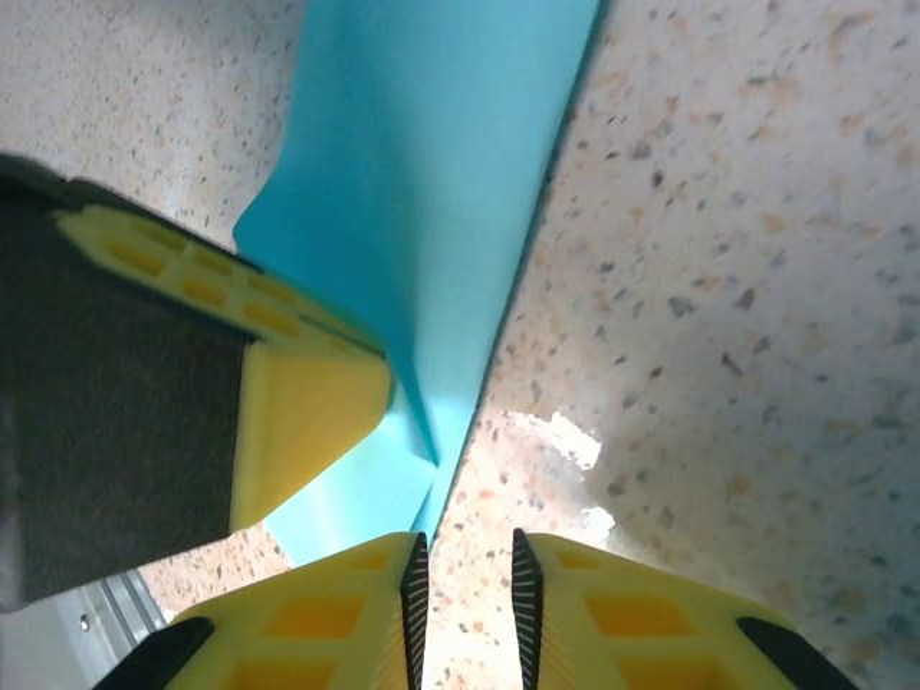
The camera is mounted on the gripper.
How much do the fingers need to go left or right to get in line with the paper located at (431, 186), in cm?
0.8cm left, more or less.

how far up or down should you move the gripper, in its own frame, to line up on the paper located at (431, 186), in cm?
Go 5.0cm up.

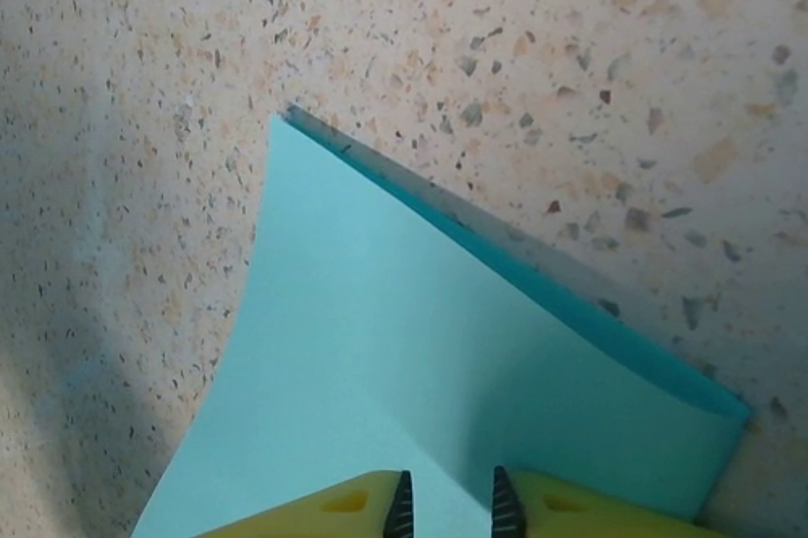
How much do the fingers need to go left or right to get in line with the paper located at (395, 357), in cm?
1.0cm left, more or less.

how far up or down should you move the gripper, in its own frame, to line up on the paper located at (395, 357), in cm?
Go 1.2cm up.

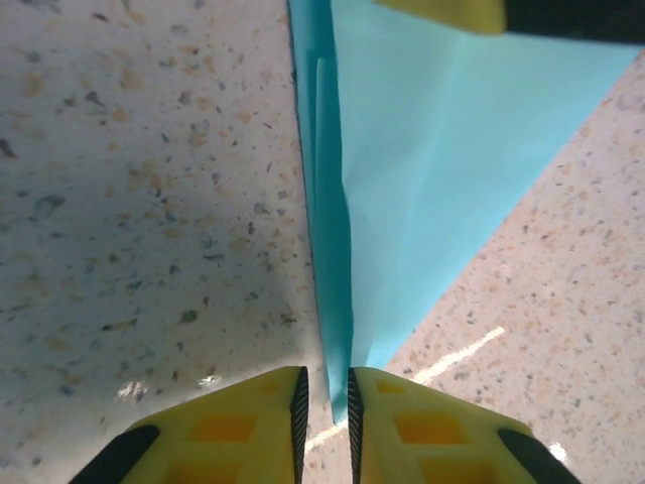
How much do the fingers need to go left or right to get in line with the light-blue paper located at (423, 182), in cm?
2.5cm right, more or less.

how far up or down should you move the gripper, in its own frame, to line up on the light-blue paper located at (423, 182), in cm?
Go 4.0cm up.

